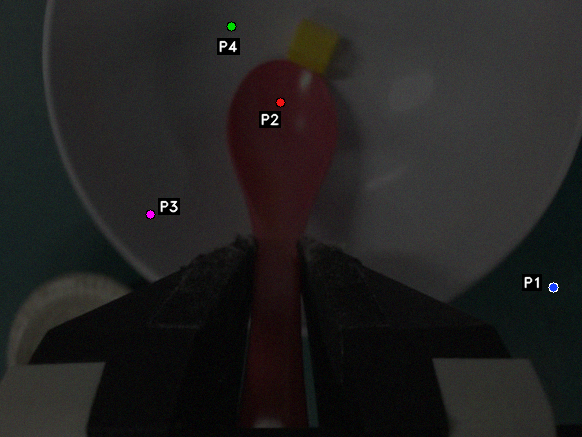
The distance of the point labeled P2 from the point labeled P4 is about 3 centimetres.
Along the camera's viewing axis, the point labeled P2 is 20 centimetres out.
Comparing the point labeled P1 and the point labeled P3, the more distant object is the point labeled P1.
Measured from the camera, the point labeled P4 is 21 centimetres away.
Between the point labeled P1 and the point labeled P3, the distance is 16 centimetres.
